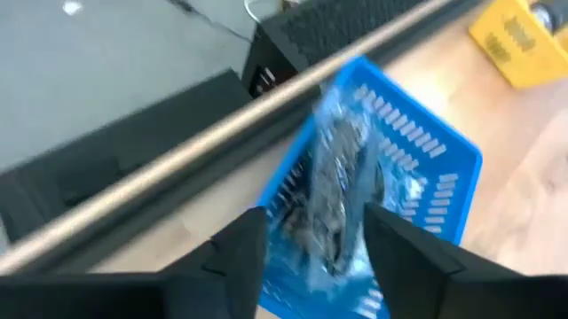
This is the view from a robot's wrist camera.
Q: How far is the yellow bin located at <527, 53> from the fingertips, broken down into sideways, up-down and forward-back?
[1] 233 millimetres to the right, 61 millimetres up and 213 millimetres forward
[2] 233 millimetres to the right, 61 millimetres down and 213 millimetres forward
[3] 233 millimetres to the left, 61 millimetres up and 213 millimetres forward
[4] 233 millimetres to the left, 61 millimetres down and 213 millimetres forward
A: 1
Q: My fingers vs the blue bin located at <424, 146>: how far apart, left to right?
[1] 82 millimetres to the left
[2] 82 millimetres to the right
A: 2
Q: If we only count the gripper's forward direction, how far is the blue bin located at <424, 146> from the fingertips?
[1] 88 millimetres
[2] 53 millimetres
[3] 145 millimetres
A: 1
